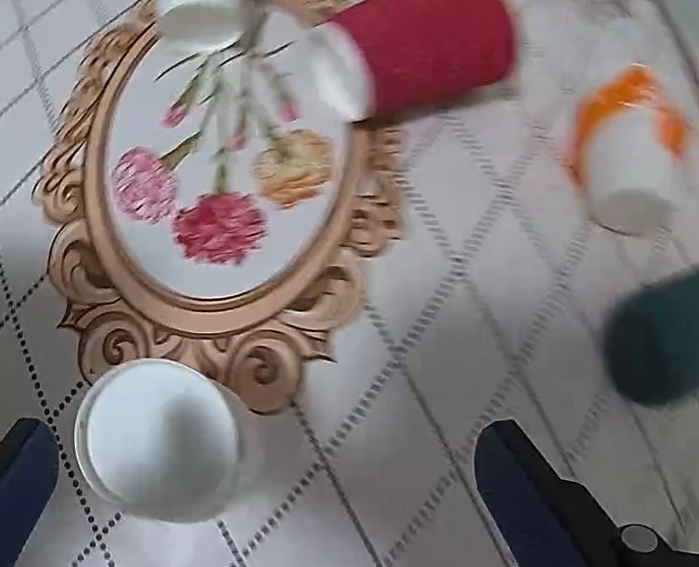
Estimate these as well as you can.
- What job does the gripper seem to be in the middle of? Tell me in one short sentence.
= It seems to be gathering or arranging cups on a patterned surface.
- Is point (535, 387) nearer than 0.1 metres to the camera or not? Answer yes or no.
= No
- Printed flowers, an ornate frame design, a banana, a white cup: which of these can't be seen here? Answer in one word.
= Banana
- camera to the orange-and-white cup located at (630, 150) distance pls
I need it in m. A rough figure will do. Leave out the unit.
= 0.28
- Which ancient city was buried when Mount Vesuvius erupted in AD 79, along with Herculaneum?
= Pompeii
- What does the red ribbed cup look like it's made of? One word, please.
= Paper
